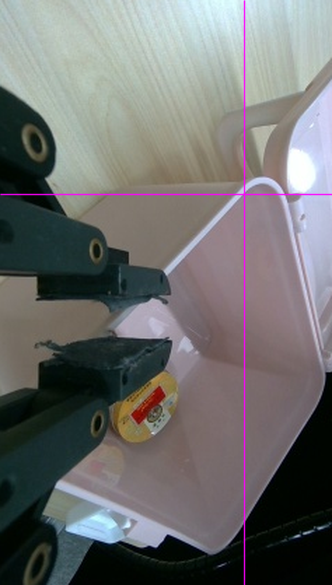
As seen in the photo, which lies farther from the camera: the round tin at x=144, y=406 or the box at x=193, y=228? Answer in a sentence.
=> It would be the round tin.
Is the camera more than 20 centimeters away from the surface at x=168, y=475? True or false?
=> true
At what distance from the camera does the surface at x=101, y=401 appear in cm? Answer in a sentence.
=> It's about 7 centimeters away.
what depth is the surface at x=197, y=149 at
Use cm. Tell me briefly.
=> Estimated at 27 centimeters.
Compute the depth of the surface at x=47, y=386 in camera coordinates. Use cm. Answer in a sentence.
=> The surface at x=47, y=386 sits about 8 centimeters away.
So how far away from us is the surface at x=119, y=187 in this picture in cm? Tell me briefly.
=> Roughly 23 centimeters.
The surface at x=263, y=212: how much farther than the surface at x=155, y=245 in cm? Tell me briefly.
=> 4 centimeters, approximately.
